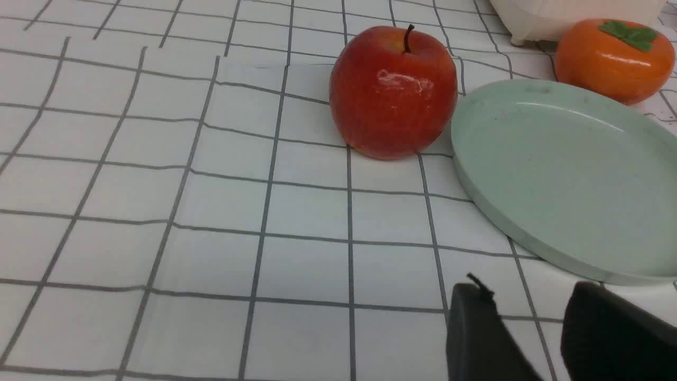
Any idea how wide the apple is? Answer in a sentence. A grasp on the apple requires a jaw opening of about 7.5 centimetres.
Find the depth of the apple. Answer in a sentence. In camera coordinates, the apple has a depth of 26.1 centimetres.
between the table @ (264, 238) and the plate which is further from camera
Answer in a sentence. Between the table and the plate, the more distant from the lens is the plate.
